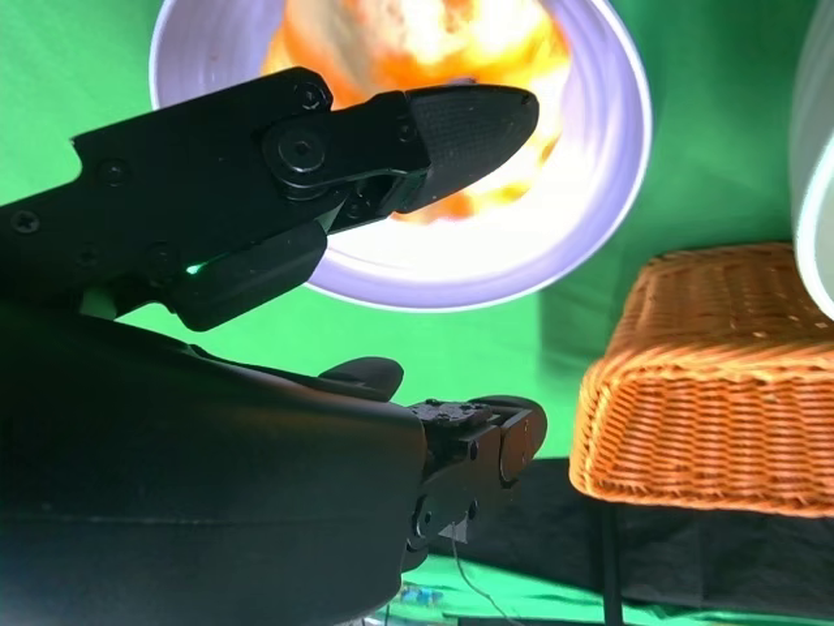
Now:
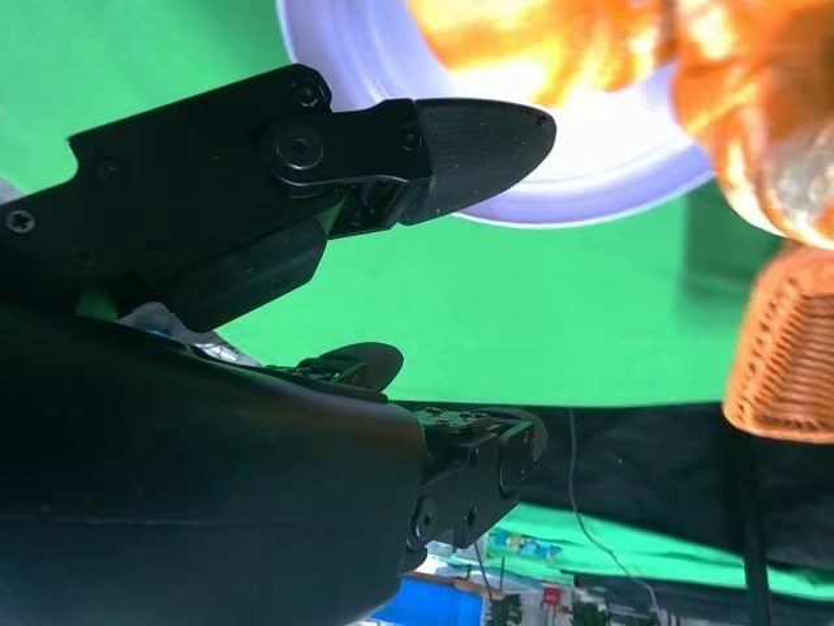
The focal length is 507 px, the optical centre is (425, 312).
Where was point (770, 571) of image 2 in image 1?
[625, 607]
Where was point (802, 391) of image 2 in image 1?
[634, 460]
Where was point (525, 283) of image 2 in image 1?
[403, 352]
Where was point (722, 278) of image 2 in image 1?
[574, 357]
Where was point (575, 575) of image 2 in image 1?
[458, 619]
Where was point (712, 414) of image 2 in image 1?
hidden
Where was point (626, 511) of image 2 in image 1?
[502, 556]
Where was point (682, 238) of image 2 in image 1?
[538, 322]
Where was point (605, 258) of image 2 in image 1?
[474, 335]
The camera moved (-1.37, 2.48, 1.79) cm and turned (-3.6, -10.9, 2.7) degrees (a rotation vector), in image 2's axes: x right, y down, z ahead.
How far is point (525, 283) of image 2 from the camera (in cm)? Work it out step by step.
In image 1: (403, 352)
Lens distortion: small
With the camera's turn undone = (403, 352) rotated by (3.6, 10.9, -2.7) degrees = (501, 319)
Shift in y = 319 - 283 = 36 px
Pixels from centre = 319 - 312 = 7 px
Depth = (focal length · move down - pixels from centre · move ahead) / shift = (507 · 2.48 - 7 · 1.79) / 36 = (1257.36 - 12.53) / 36 = 1244.83 / 36 = 34.6 cm
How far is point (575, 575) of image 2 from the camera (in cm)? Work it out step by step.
In image 1: (458, 619)
Lens distortion: small
With the camera's turn undone = (458, 619) rotated by (3.6, 10.9, -2.7) degrees = (568, 582)
Shift in x = 568 - 575 = -7 px, too small to triangulate
Estimated depth ≈ 108.3 cm
